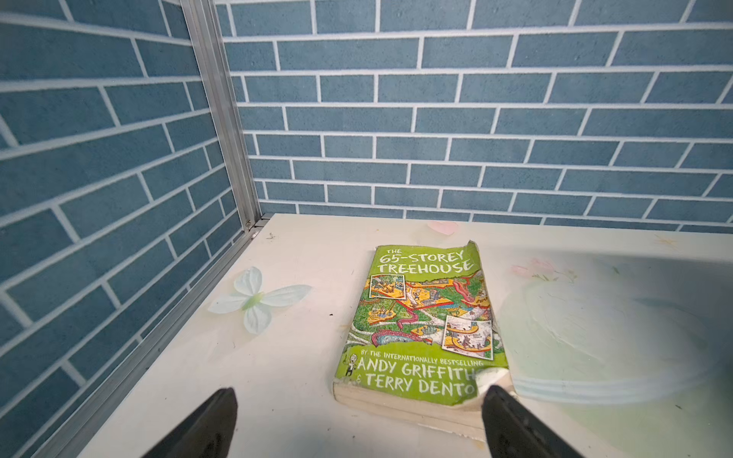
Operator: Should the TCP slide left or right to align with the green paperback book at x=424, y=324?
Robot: Right!
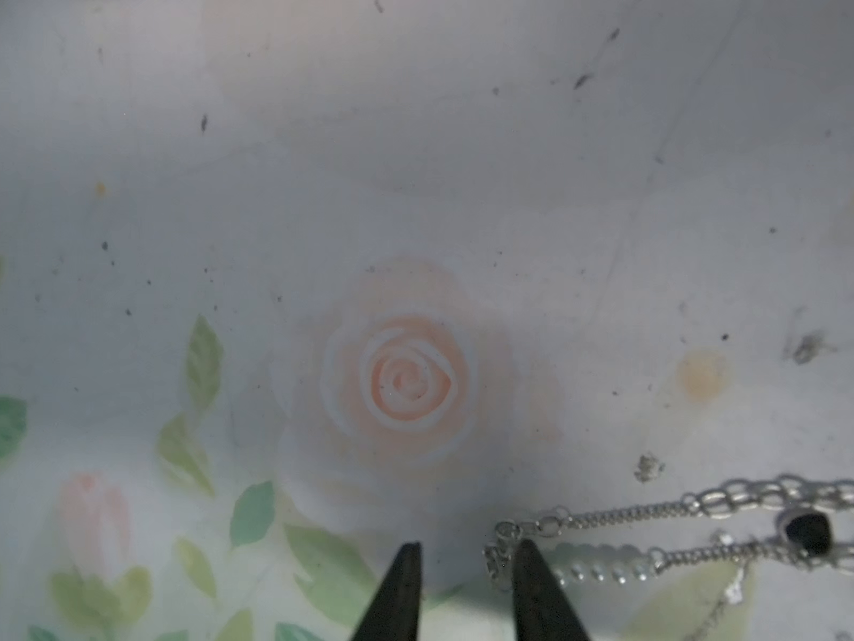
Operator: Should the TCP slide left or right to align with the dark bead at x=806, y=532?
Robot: Right!
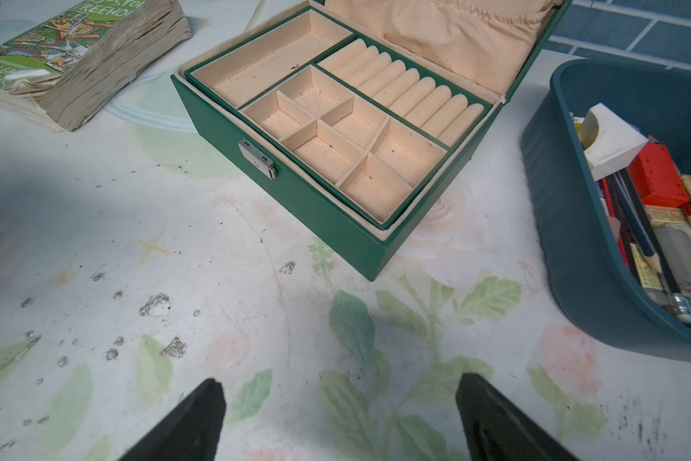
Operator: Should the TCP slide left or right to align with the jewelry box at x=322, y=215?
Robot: Left!
